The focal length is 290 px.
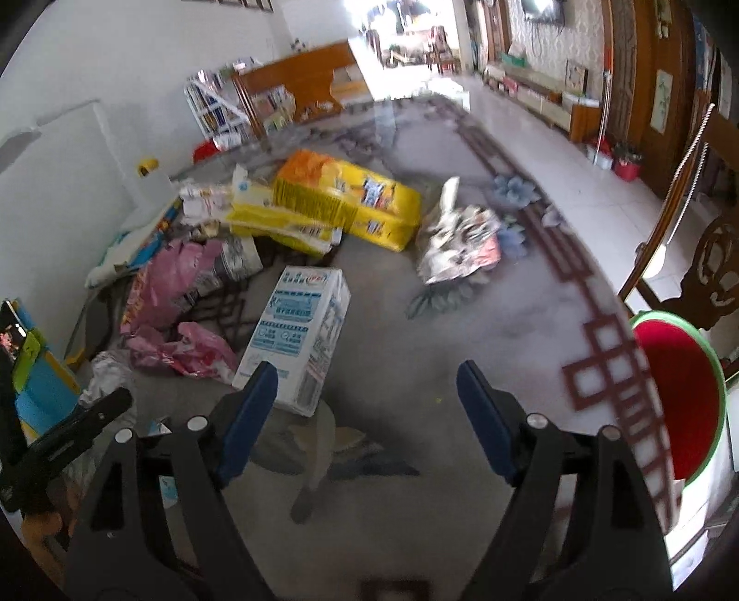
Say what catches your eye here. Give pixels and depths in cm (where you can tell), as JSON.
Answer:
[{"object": "blue-and-white carton", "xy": [298, 333], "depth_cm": 19.3}, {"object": "wooden chair", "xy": [711, 273]}]

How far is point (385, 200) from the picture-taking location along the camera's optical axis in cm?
25.6

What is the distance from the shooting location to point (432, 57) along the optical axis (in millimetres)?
3479

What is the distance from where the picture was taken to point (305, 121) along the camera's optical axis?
62.9 cm

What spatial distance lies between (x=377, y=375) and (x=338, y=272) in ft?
0.275

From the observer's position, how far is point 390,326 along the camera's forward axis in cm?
22.5

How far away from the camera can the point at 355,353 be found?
0.712 feet

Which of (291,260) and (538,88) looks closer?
(291,260)

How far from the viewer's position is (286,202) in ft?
0.804

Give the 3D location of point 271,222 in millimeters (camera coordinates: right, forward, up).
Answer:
(-95, 267, 67)

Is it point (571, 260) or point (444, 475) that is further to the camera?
point (571, 260)

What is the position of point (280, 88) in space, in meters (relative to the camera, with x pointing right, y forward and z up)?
(-0.240, 0.613, 0.557)

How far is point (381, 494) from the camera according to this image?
0.148 meters

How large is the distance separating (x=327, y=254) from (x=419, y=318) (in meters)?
0.123

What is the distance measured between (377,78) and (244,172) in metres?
0.559

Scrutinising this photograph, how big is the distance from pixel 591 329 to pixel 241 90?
900mm

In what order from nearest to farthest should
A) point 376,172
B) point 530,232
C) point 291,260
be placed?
point 530,232 → point 291,260 → point 376,172

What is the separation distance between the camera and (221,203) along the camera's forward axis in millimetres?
274
